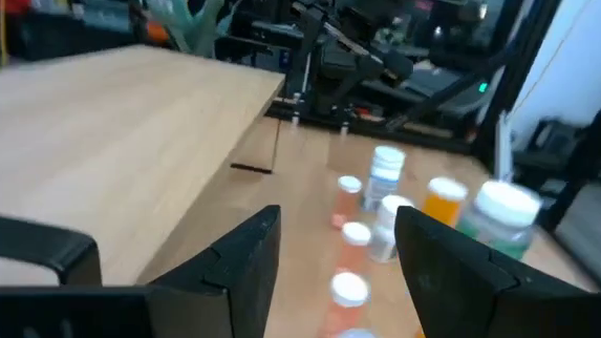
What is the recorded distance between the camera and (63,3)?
247.2 cm

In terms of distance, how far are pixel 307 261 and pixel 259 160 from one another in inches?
9.75

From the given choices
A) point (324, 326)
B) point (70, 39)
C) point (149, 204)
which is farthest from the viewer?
point (70, 39)

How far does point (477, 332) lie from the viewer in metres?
0.061

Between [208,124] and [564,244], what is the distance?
54.0 cm

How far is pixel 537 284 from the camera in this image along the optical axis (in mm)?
58

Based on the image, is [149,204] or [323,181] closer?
[149,204]

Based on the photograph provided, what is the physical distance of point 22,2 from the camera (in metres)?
2.398

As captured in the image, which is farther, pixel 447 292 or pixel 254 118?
pixel 254 118

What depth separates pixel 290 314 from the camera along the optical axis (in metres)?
0.294

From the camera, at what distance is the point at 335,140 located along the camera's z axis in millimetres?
736

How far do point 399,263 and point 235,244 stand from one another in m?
0.346

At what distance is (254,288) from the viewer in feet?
0.259

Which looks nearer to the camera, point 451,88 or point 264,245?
point 264,245

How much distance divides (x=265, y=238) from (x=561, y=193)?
37.34 inches

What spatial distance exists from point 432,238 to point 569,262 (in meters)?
0.517

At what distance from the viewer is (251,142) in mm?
632

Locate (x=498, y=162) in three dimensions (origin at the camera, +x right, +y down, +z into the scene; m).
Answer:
(0.420, -0.014, 0.707)

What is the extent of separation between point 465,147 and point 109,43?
101.70 inches

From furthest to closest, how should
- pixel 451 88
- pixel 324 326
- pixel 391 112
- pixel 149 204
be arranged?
pixel 391 112, pixel 451 88, pixel 324 326, pixel 149 204

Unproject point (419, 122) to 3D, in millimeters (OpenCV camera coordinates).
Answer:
(287, -113, 815)

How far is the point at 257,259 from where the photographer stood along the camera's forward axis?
0.264 feet

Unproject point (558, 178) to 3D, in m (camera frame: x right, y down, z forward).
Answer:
(0.608, 0.024, 0.780)
